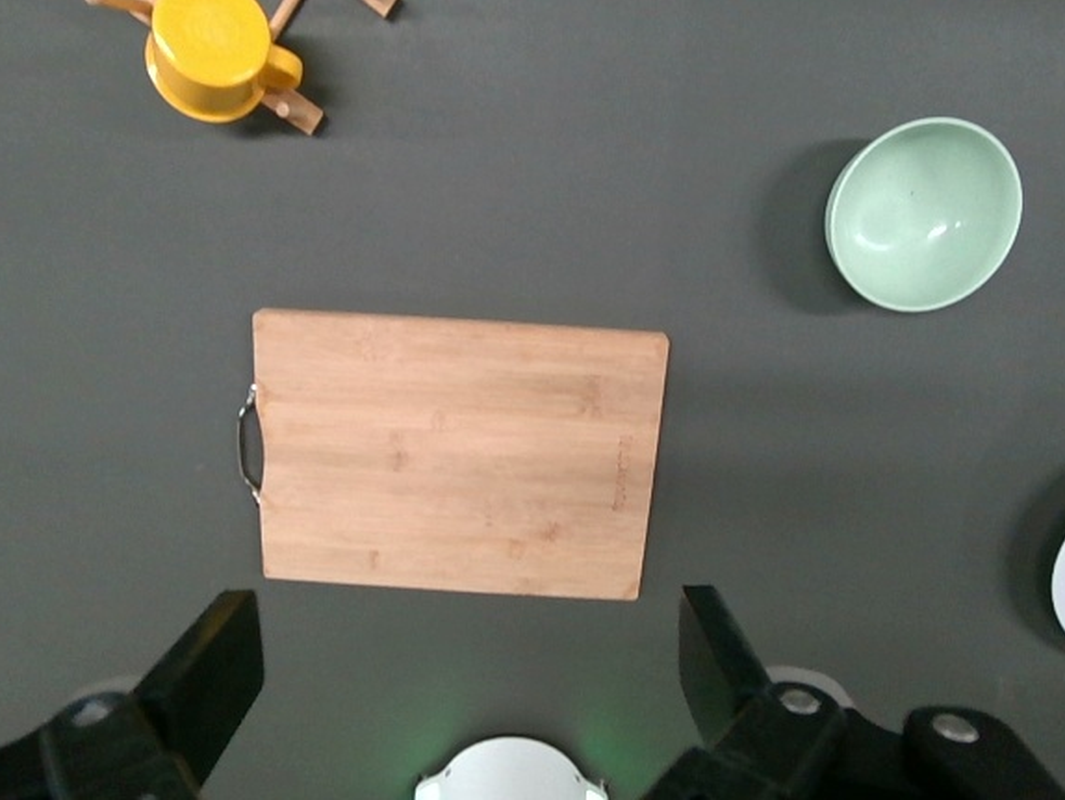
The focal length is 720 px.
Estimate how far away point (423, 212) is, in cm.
56.0
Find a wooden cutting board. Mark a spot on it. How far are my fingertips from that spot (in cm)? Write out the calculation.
Where the fingertips would meet: at (472, 634), depth ≈ 16.4 cm
Wooden cutting board: at (448, 455), depth ≈ 60.0 cm
Ahead = object depth − fingertip depth = 60.0 − 16.4 = 43.6 cm
Right of the fingertips ≈ -4.8 cm
Down from the fingertips ≈ 1.5 cm
Distance = √(ahead² + right² + down²) = √(43.6² + (-4.8)² + 1.5²) = 43.9 cm
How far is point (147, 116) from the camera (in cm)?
54.3
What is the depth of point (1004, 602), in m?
0.645
